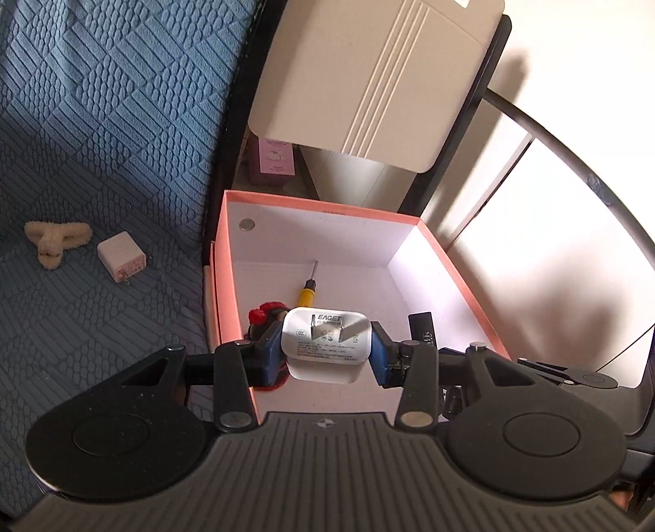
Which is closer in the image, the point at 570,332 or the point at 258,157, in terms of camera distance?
the point at 570,332

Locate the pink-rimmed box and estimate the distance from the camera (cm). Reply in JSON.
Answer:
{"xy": [328, 207], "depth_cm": 40.0}

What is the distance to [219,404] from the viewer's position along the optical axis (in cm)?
6.5

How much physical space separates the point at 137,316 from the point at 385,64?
418 millimetres

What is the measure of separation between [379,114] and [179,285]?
33.4 centimetres

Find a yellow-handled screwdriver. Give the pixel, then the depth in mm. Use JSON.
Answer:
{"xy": [307, 293], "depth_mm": 408}

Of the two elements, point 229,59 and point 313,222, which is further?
point 313,222

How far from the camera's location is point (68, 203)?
0.961ft

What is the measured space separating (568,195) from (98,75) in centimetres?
64.0

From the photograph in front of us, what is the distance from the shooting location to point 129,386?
0.207 ft

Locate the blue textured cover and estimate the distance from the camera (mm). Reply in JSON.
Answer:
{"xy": [102, 123], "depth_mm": 249}

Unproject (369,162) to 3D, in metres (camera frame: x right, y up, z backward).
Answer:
(0.130, 0.290, -0.901)

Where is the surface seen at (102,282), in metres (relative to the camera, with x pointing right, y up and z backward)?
(-0.278, -0.031, -0.304)

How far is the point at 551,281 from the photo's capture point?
0.39 metres

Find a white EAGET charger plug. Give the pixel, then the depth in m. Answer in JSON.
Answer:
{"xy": [326, 348], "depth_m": 0.127}

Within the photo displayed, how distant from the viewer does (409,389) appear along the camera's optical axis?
7.4 cm

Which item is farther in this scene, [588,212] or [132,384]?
[588,212]

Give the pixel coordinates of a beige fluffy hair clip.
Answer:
(55, 240)

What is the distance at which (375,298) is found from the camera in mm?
474

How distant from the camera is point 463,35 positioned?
307mm

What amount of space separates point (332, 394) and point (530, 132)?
20.39 inches

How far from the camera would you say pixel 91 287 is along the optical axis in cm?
29.3
